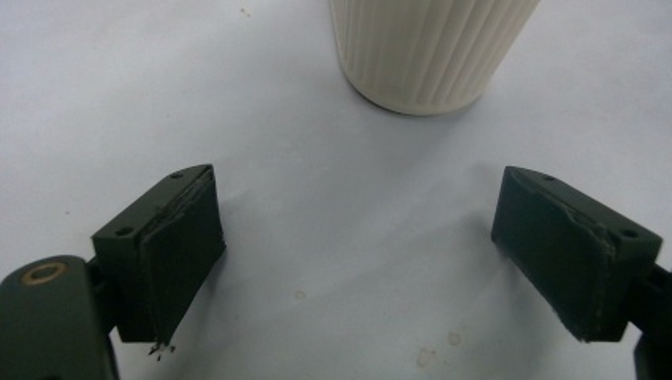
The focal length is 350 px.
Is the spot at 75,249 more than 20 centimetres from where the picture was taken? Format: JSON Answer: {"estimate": false}
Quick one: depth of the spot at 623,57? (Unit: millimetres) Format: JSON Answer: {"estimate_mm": 134}
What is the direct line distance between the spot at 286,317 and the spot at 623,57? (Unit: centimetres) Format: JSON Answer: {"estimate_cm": 15.9}
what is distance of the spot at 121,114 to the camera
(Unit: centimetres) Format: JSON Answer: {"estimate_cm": 11.8}
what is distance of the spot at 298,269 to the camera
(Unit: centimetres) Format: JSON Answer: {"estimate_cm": 9.8}
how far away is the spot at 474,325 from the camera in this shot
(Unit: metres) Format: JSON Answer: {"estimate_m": 0.093}
